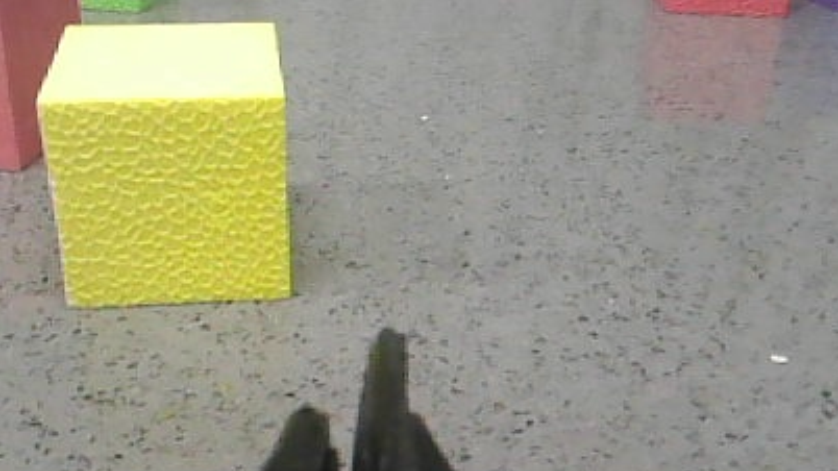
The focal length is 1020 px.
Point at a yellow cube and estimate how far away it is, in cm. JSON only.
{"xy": [163, 115], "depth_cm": 25.2}
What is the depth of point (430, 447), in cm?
10.6
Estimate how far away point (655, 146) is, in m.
0.379
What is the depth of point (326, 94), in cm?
42.2
